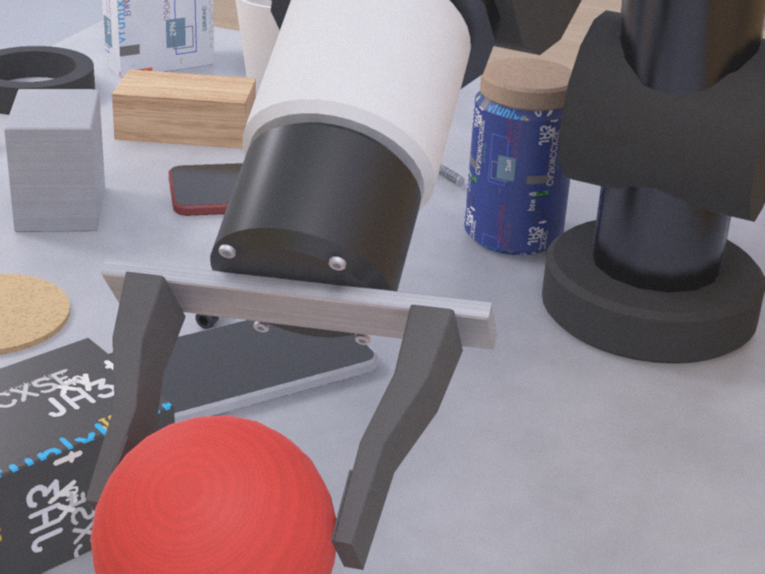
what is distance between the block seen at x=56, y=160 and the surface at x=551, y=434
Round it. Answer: 0.38m
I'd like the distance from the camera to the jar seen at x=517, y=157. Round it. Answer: 0.87m
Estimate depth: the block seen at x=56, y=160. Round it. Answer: 0.88m
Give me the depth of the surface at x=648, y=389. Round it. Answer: 0.77m
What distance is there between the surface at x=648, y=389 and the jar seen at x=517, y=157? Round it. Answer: 0.19m
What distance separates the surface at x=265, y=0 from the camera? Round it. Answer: 1.13m
